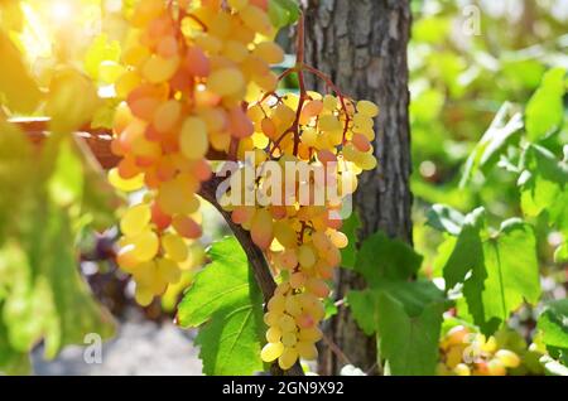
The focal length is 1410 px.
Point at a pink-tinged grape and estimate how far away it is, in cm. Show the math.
Location: (193, 139)
Edges: (193, 117), (195, 159)
Size in the image = √((195 − 193)² + (159 − 117)²) = 42 px
Actual size ≈ 2.3 cm
Distance = focal length × actual size ÷ size in the image = 1410 × 2.3 ÷ 42 = 77.2 cm
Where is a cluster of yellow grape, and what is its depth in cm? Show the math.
Location: (303, 221)
Edges: (285, 367), (318, 95)
Size in the image = √((318 − 285)² + (367 − 95)²) = 274 px
Actual size ≈ 19.1 cm
Distance = focal length × actual size ÷ size in the image = 1410 × 19.1 ÷ 274 = 98.3 cm
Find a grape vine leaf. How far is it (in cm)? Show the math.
Location: (225, 313)
Edges: (220, 241), (230, 373)
Size in the image = √((230 − 220)² + (373 − 241)²) = 132 px
Actual size ≈ 11.0 cm
Distance = focal length × actual size ÷ size in the image = 1410 × 11.0 ÷ 132 = 117.5 cm
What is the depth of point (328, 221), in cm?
97.5
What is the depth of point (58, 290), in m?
0.725
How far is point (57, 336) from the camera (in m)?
0.730
